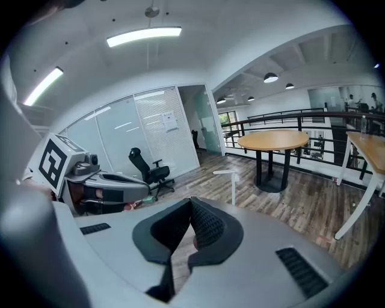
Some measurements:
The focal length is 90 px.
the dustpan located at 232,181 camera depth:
0.51 m.
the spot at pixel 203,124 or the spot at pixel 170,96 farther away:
The spot at pixel 203,124.
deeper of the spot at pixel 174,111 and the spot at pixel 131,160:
The spot at pixel 174,111.
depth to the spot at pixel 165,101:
2.13 m.
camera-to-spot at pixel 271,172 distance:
1.30 m.
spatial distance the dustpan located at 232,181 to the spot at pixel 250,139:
0.98 m.
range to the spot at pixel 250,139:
1.17 m.
